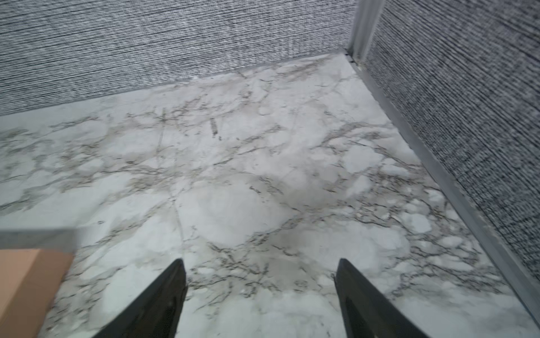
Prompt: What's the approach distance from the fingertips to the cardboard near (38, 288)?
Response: 68mm

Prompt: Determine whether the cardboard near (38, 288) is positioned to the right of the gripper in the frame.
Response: no

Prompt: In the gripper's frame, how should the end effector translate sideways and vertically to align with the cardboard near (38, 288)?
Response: 255mm left and 125mm down

